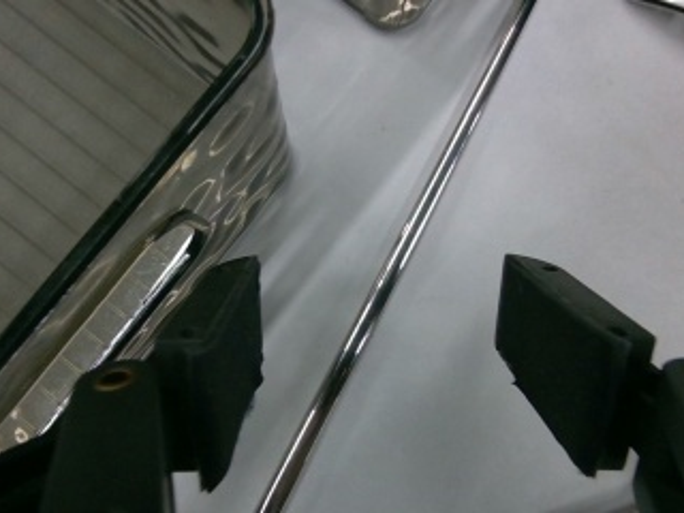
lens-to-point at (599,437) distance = 7 cm
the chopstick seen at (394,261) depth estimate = 14 cm
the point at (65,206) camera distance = 14 cm
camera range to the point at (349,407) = 14 cm
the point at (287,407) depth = 14 cm
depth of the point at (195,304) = 8 cm
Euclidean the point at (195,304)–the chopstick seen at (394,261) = 7 cm
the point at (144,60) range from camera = 14 cm
